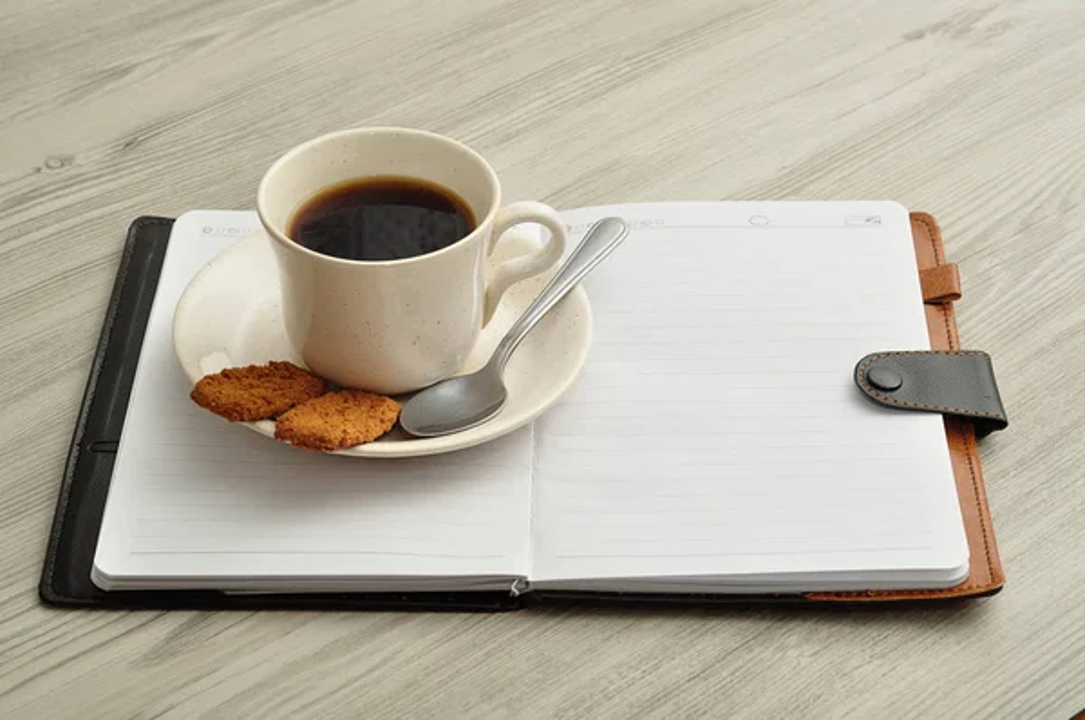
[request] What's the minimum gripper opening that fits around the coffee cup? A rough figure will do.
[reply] 0.09 m.
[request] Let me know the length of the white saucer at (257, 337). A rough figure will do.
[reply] 0.15 m.
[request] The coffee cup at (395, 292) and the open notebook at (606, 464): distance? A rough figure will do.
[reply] 0.09 m.
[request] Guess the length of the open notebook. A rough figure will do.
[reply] 0.29 m.
